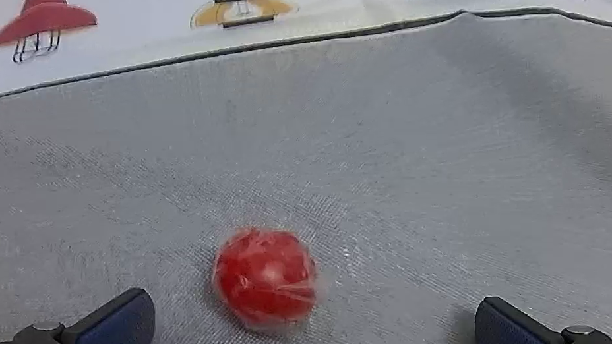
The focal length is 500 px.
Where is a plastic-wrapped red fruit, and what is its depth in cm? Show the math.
Pixel: (263, 268)
Opposite edges: (212, 278), (315, 278)
Size in pixels = 315 - 212 = 103 px
True size ≈ 3.0 cm
Depth = focal length * true size / size in pixels = 500 * 3.0 / 103 = 14.6 cm
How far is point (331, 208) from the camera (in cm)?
17.6
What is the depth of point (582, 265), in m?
0.156
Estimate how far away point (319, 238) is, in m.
0.166
